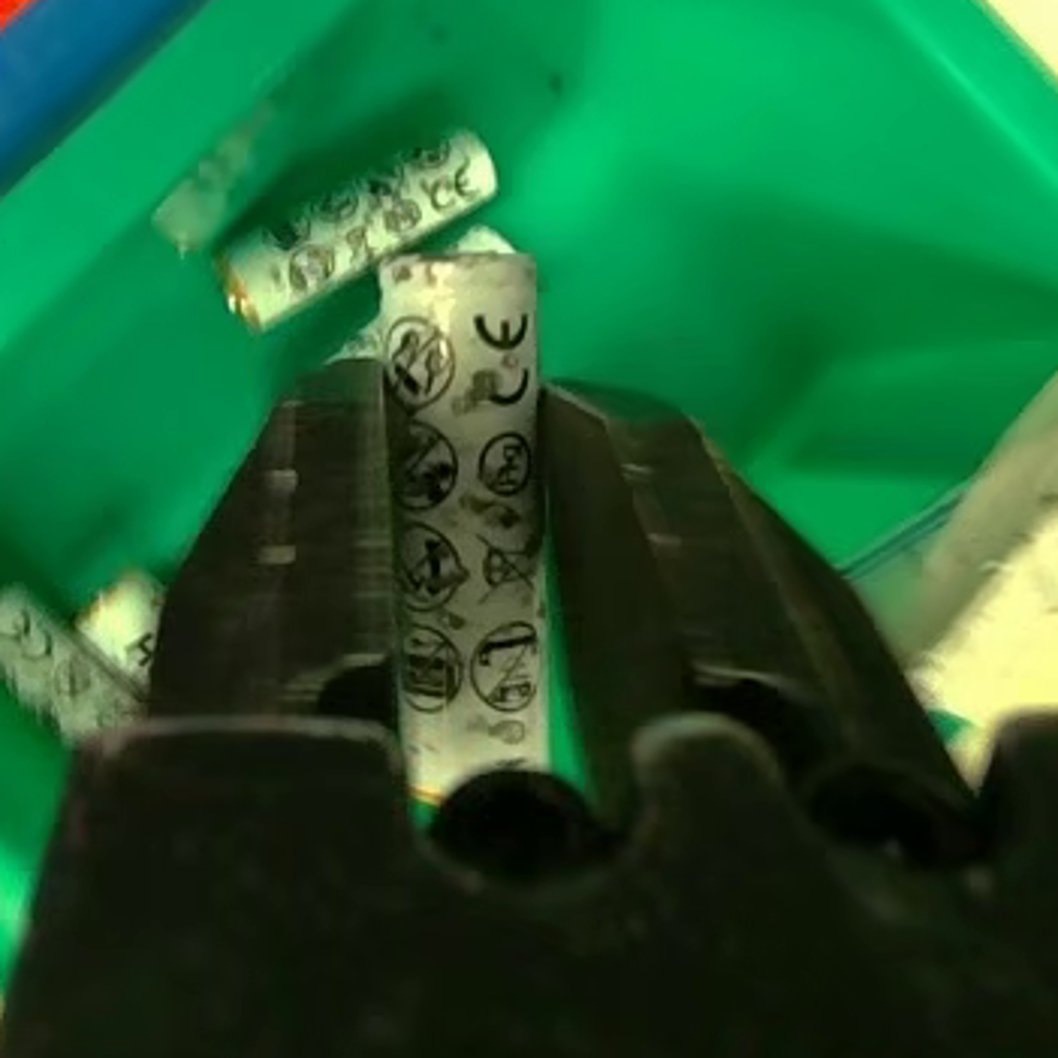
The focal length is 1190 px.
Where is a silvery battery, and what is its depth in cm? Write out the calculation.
Location: (387, 209)
Edge pixels: (227, 296), (494, 162)
Span in the image = sqrt((494 - 227)**2 + (296 - 162)**2) = 299 px
Actual span ~ 4.8 cm
Depth = focal length * actual span / span in the image = 1190 * 4.8 / 299 = 19.1 cm
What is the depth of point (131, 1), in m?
0.129
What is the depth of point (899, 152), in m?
0.141
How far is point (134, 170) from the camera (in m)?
0.112
